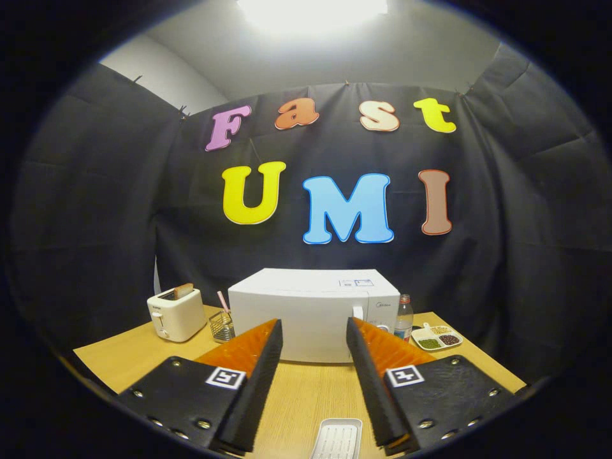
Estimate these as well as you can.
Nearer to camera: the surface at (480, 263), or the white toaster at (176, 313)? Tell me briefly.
The white toaster at (176, 313).
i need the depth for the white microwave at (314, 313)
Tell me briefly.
I'd say 41.6 cm.
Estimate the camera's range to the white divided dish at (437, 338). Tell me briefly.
I'd say 46.1 cm.
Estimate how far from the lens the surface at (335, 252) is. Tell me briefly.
I'd say 80.0 cm.
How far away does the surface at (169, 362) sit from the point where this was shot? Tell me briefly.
It's roughly 6.1 cm from the lens.
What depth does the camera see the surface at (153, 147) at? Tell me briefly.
The surface at (153, 147) sits about 86.7 cm away.
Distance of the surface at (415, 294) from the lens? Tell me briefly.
The camera is 71.7 cm from the surface at (415, 294).
